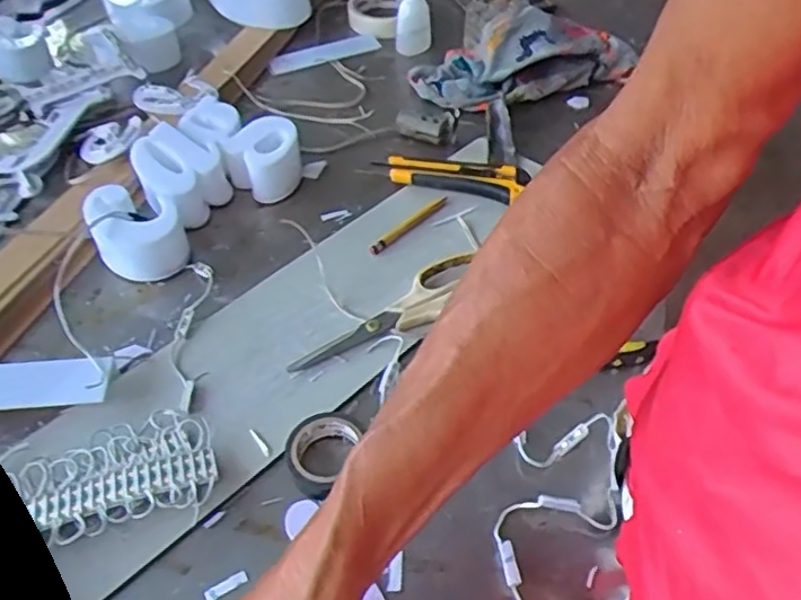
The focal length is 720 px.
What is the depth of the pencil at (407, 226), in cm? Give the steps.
Edges: (370, 252), (446, 197)
Real size across the view ≈ 8.4 cm
Size in the image = √((446 − 370)² + (252 − 197)²) = 94 px
Distance from the camera = focal length × real size ÷ size in the image = 720 × 8.4 ÷ 94 = 64.3 cm
